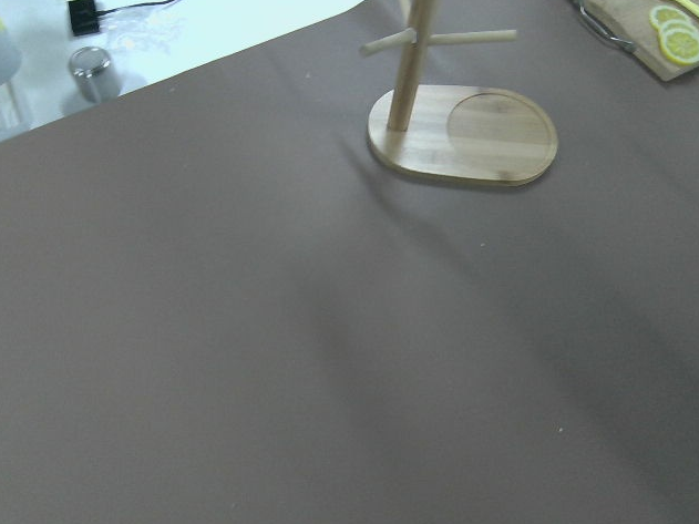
Depth reading at the spot at [123, 32]?
Depth: 78.4cm.

Distance of the spot at [439, 247] from the lens?
It's about 52.9cm away.

what is distance of the spot at [443, 503] to the camera
Somewhere near 41.8cm.

Taking depth into account, what's the distance between the spot at [443, 503] and the spot at [439, 247]?
Roughly 23.9cm in a straight line.

